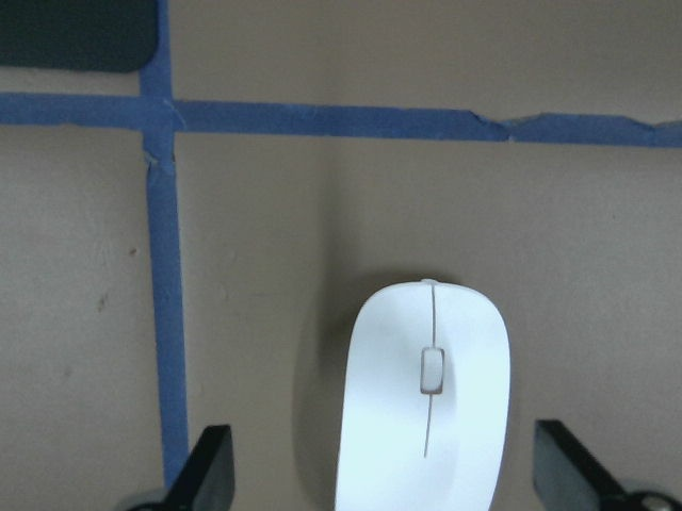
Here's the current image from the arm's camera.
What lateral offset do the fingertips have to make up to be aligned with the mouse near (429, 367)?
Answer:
right 1.6 cm
